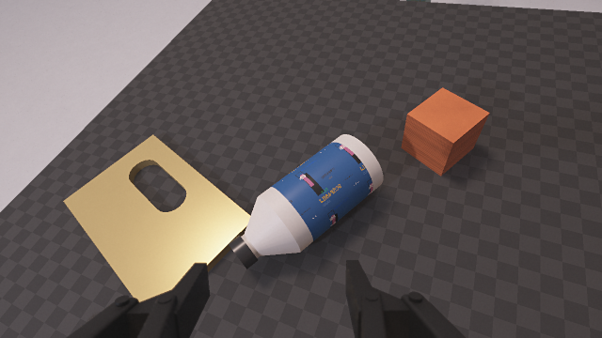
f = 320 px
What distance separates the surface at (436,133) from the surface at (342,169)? 10.8 cm
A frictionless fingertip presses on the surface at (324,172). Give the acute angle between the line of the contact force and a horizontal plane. 83°
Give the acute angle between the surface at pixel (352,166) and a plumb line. 62°
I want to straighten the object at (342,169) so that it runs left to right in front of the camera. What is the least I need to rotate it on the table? 39°
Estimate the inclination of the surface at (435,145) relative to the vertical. 0°
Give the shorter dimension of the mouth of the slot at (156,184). 3.9 cm
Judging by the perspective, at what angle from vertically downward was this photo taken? 37°
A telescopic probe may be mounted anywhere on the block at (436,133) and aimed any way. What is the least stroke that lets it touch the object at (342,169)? 6.8 cm
